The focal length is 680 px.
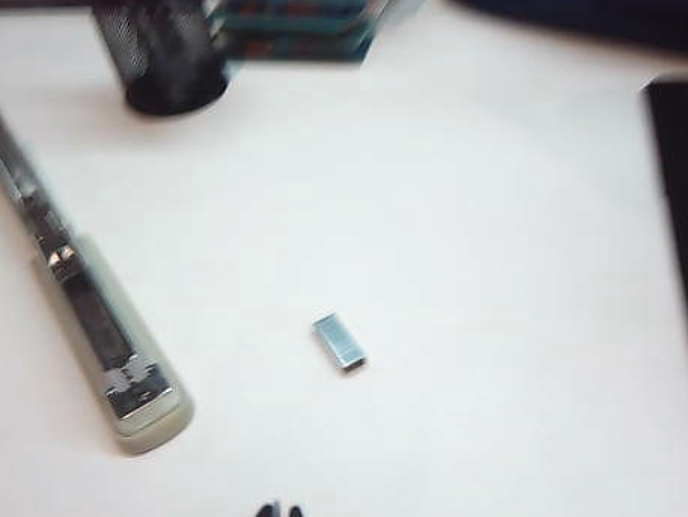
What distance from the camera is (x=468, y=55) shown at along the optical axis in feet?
1.72

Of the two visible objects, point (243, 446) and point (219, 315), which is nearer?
point (243, 446)

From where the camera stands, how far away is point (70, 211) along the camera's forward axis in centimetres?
44.6

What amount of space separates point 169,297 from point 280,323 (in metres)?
0.07

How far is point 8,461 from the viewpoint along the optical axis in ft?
1.05

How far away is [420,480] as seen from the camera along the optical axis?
0.945 feet

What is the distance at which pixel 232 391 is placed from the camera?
33.2cm

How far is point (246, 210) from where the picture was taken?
42.6 cm

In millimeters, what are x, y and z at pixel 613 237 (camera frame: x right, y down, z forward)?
(146, -11, 371)

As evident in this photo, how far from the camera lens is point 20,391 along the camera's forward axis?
1.143 feet

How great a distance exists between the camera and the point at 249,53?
56.0 cm

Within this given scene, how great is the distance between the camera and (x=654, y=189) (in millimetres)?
393

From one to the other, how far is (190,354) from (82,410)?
5.7 centimetres

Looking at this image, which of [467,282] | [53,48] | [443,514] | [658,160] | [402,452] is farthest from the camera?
[53,48]

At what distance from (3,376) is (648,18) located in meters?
0.47

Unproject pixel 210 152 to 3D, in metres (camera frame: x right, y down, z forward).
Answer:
(-0.093, -0.073, 0.475)

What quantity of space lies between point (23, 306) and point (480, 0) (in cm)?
41.2

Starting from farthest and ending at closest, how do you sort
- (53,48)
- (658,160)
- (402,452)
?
(53,48), (658,160), (402,452)

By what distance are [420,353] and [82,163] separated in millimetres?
292

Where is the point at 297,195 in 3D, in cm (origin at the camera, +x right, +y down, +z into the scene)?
(-2.9, -4.0, 43.0)

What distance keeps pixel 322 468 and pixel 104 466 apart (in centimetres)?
10.0

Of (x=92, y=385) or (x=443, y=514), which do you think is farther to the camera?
(x=92, y=385)

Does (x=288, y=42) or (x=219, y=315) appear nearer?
(x=219, y=315)
